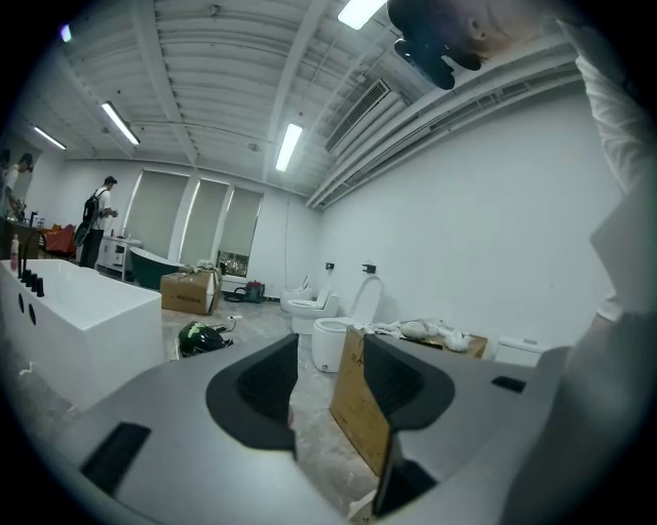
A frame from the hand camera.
Estimate depth: point (329, 144).
A. 1.83 meters
B. 3.50 meters
Answer: A
Which of these two is further from the camera: point (394, 163), point (466, 341)?
A. point (466, 341)
B. point (394, 163)
Answer: B
Where along the depth axis is point (366, 171), counting from the camera?
A. 2.21 meters
B. 1.08 meters
C. 0.53 meters
D. 0.26 meters
Answer: A
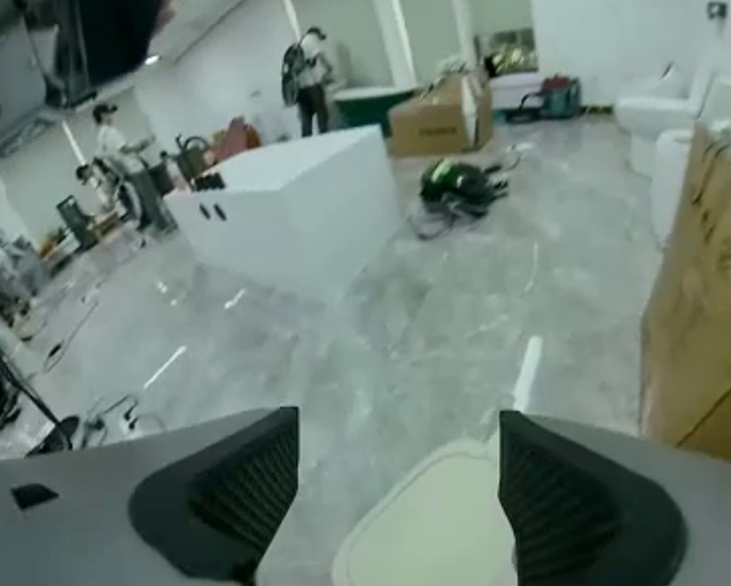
Estimate depth: point (411, 152).
A. 11.14 meters
B. 23.25 meters
C. 5.34 meters
D. 2.56 meters
Answer: D
Which of these two is further from the camera: point (280, 282), point (166, 127)?
A. point (280, 282)
B. point (166, 127)
Answer: B
Where along the depth axis is point (506, 29), counting from the camera?
A. 5.12 meters
B. 11.14 meters
C. 2.35 meters
D. 24.23 meters
Answer: C
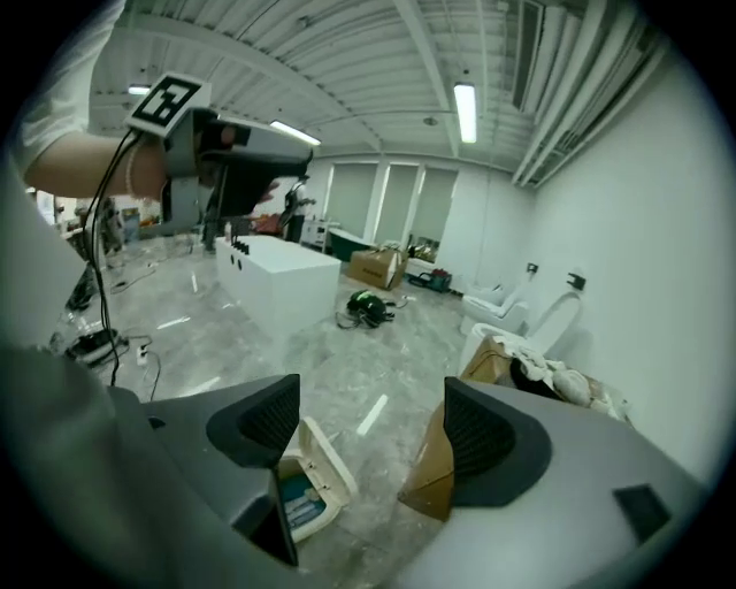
Estimate depth: point (370, 189).
A. 7.04 meters
B. 24.45 meters
C. 3.78 meters
D. 13.12 meters
Answer: C
Which of these two is further from the camera: point (324, 238), point (243, 310)?
A. point (324, 238)
B. point (243, 310)
Answer: A
Where along the depth axis is point (499, 269), counting from the camera?
A. 2.75 meters
B. 5.95 meters
Answer: A
